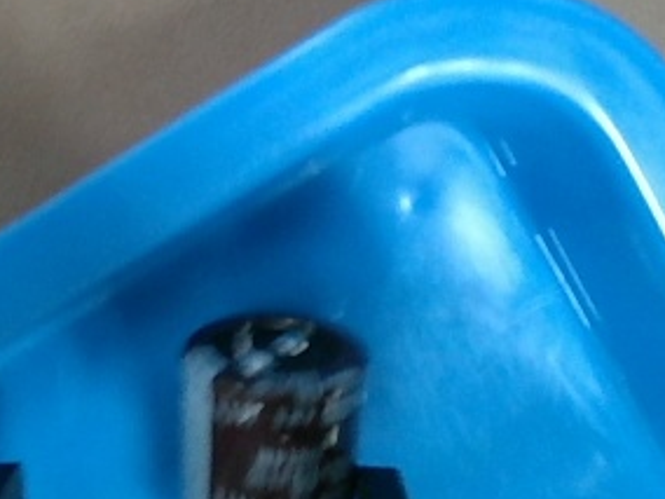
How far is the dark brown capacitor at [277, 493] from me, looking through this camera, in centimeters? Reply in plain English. The dark brown capacitor at [277, 493] appears at a camera distance of 14 centimeters.
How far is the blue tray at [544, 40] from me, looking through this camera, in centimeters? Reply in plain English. The blue tray at [544, 40] appears at a camera distance of 12 centimeters.
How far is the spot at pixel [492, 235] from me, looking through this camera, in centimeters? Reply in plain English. The spot at pixel [492, 235] appears at a camera distance of 16 centimeters.
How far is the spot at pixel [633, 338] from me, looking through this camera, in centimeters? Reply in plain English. The spot at pixel [633, 338] appears at a camera distance of 16 centimeters.
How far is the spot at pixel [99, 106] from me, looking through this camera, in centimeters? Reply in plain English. The spot at pixel [99, 106] appears at a camera distance of 15 centimeters.
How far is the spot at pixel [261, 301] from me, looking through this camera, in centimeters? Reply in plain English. The spot at pixel [261, 301] appears at a camera distance of 16 centimeters.
